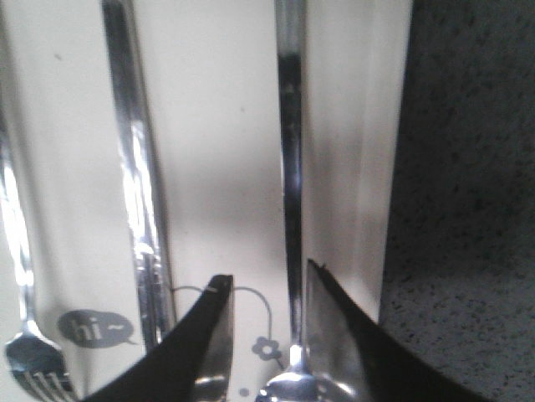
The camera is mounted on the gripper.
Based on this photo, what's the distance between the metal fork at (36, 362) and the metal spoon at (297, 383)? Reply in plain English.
distance from the metal fork at (36, 362) to the metal spoon at (297, 383) is roughly 10.2 cm
